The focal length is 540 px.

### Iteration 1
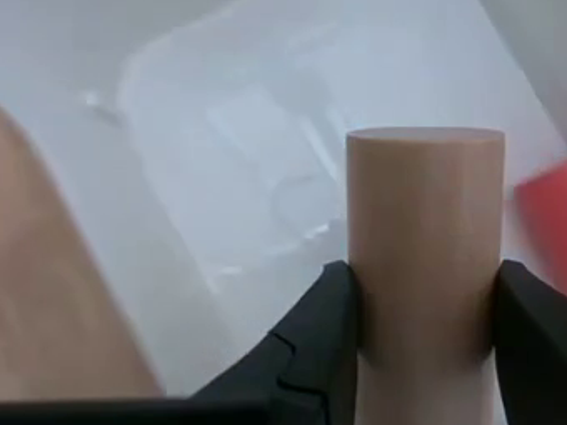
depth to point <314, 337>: 0.07m
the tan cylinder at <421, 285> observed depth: 0.09m
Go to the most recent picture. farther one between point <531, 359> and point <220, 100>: point <220, 100>
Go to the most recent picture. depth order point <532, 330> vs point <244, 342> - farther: point <244, 342>

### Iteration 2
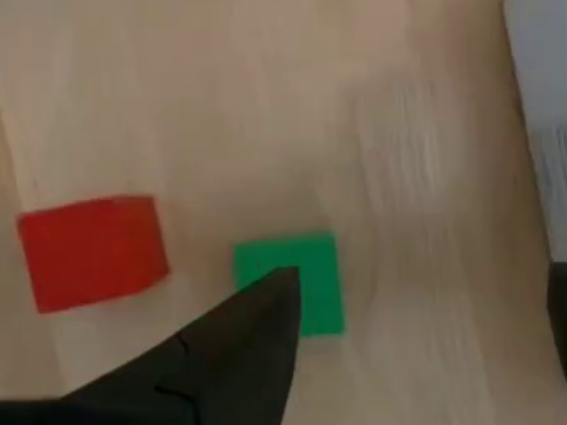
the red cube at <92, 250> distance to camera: 0.16m
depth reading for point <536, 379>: 0.18m
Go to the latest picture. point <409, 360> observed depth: 0.19m

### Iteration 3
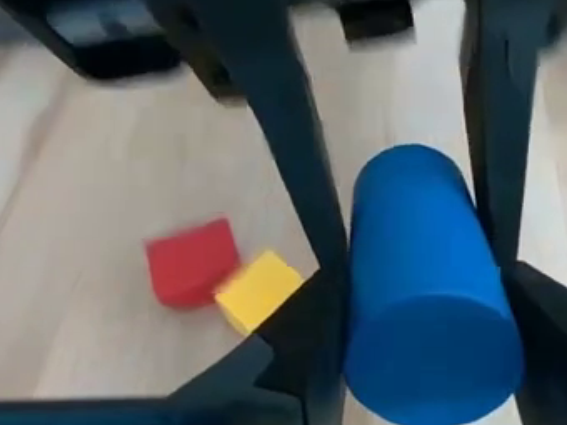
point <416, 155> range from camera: 0.12m
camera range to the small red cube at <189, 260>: 0.24m
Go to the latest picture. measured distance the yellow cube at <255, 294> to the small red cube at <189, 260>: 0.04m
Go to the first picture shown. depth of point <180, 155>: 0.18m

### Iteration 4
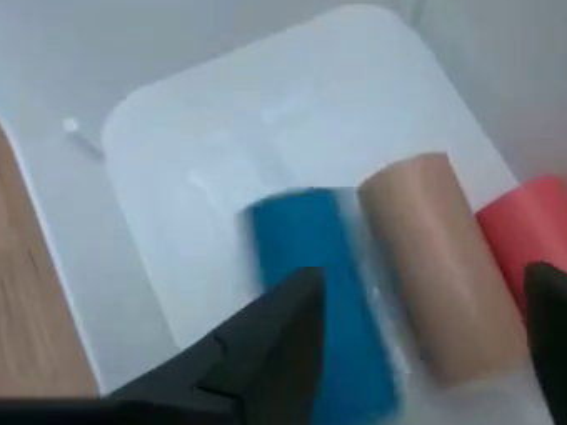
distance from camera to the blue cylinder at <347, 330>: 0.14m
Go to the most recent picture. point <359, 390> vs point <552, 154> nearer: point <359, 390>
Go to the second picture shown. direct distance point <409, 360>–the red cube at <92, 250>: 0.11m
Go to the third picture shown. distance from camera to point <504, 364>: 0.08m
